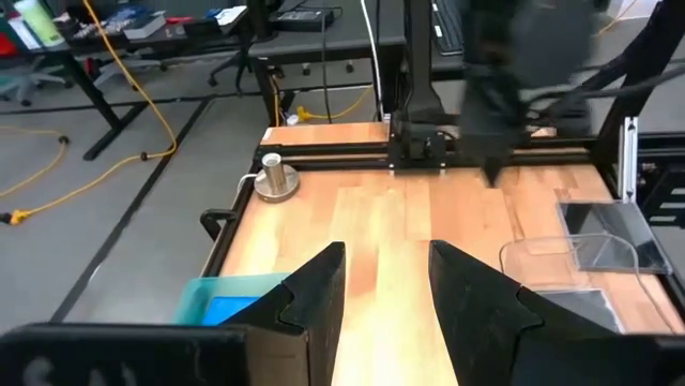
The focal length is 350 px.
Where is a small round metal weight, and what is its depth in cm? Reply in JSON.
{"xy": [276, 180], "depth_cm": 74.7}
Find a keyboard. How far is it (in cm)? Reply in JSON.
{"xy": [447, 36], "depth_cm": 99.3}
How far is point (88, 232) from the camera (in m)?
2.058
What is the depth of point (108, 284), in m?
1.757
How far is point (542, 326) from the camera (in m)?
0.057
